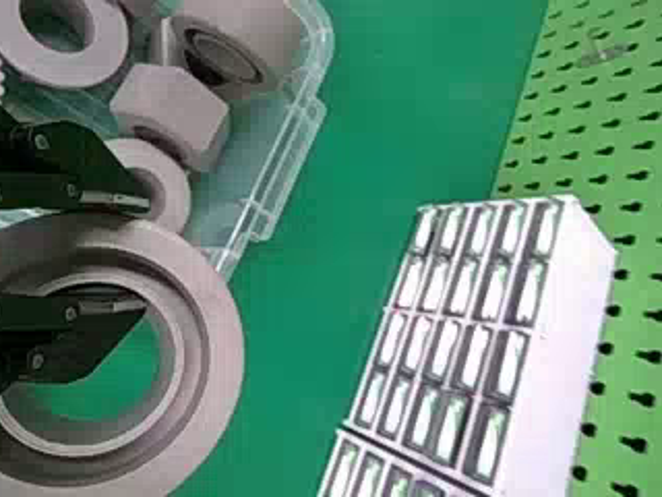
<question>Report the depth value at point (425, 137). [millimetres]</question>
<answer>685</answer>
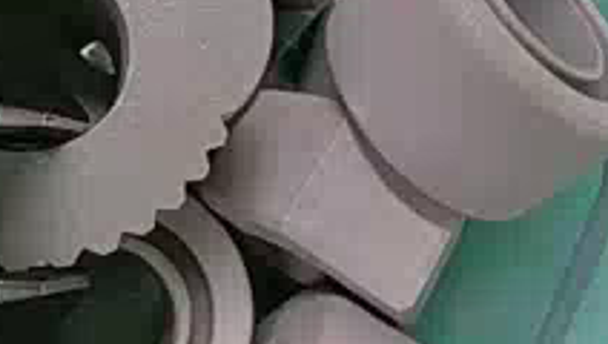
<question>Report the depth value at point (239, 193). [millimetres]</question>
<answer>203</answer>
